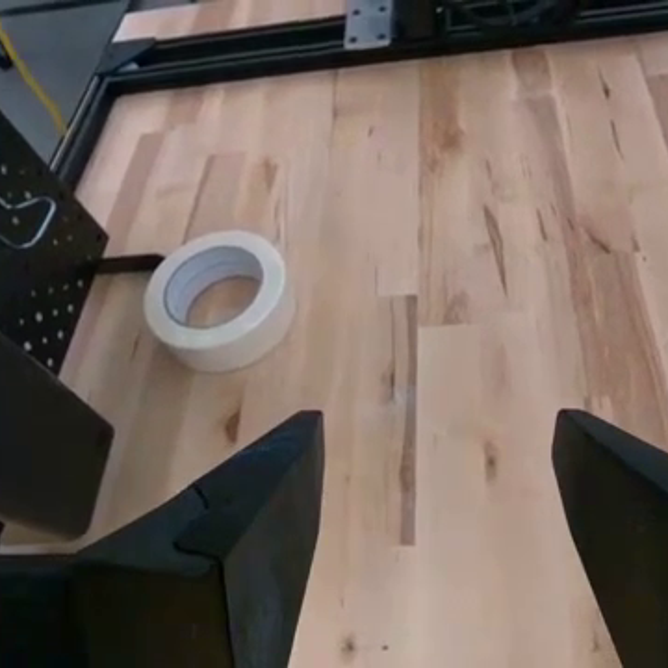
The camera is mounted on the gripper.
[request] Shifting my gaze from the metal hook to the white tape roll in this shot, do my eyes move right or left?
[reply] Right.
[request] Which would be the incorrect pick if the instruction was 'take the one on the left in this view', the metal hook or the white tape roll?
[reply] The white tape roll.
